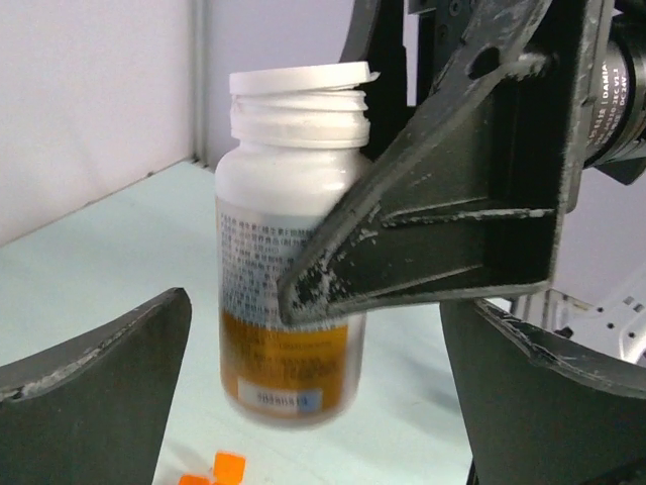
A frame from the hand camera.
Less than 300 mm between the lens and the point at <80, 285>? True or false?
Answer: false
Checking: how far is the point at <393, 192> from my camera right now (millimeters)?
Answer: approximately 112 mm
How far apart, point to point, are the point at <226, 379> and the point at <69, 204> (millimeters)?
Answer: approximately 725 mm
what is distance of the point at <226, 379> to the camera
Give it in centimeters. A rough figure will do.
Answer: approximately 14 cm
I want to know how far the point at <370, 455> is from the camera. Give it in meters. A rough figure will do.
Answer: approximately 0.48 m
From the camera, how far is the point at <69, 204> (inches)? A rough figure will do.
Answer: approximately 29 in
